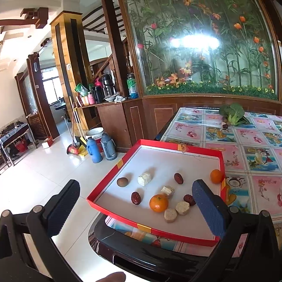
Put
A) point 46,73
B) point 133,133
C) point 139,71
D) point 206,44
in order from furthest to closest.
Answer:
point 46,73
point 133,133
point 139,71
point 206,44

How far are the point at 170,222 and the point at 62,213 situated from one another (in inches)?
7.77

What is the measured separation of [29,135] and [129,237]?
12.443 feet

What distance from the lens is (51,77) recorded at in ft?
12.72

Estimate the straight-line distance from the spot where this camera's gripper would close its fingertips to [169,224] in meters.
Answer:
0.14

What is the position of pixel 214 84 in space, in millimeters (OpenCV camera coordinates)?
(817, -614, 1209)

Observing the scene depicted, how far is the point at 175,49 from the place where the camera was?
1177mm

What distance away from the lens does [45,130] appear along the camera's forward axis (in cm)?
291.6

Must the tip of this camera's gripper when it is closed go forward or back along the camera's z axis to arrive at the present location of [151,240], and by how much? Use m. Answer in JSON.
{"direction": "forward", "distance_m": 0.054}

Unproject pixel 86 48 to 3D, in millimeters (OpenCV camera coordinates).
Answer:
(-905, -1575, 1719)

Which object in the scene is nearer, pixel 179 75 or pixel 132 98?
pixel 179 75

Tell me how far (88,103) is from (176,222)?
1.86m

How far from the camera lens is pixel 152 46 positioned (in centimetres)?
124.4

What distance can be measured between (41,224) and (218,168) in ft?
1.21

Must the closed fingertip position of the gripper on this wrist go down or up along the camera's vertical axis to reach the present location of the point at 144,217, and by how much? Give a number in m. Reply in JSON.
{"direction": "down", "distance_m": 0.105}

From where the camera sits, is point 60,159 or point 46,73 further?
point 46,73

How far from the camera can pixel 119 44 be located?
1.38m

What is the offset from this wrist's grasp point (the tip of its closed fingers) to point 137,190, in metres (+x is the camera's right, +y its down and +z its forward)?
(-0.003, 0.073, 0.150)

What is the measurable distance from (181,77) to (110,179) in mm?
1367

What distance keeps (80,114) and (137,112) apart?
0.97 m

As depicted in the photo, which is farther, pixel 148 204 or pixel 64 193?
pixel 148 204

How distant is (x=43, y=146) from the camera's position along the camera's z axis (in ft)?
8.37

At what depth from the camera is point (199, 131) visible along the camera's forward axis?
510 mm

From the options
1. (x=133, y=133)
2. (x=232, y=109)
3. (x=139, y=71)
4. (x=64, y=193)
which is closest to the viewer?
(x=64, y=193)

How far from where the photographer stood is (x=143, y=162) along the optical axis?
36.4 centimetres

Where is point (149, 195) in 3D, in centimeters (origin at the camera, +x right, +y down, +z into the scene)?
(1.9, 11.4, 26.6)

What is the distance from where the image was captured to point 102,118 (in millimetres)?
1720
